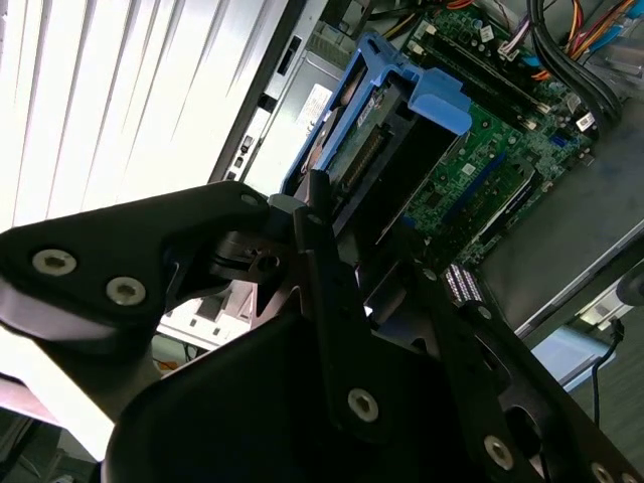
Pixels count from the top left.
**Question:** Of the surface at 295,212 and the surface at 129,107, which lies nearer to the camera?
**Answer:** The surface at 295,212.

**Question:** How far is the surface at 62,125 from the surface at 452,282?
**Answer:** ~50.5 cm.

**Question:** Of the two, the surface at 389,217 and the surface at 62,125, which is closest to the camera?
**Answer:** The surface at 389,217.

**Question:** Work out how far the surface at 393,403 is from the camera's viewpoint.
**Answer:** ~7.1 cm.

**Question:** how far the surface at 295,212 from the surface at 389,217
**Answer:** ~3.8 cm.

